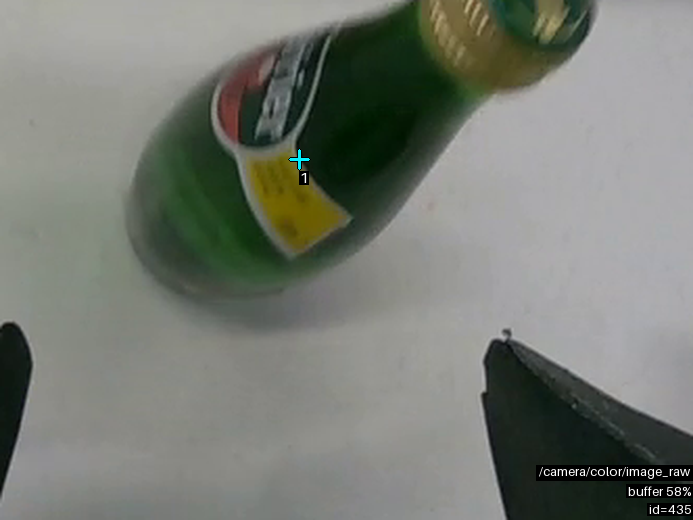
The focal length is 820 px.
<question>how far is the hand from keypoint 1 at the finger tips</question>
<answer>Around 2 inches, I'd say.</answer>
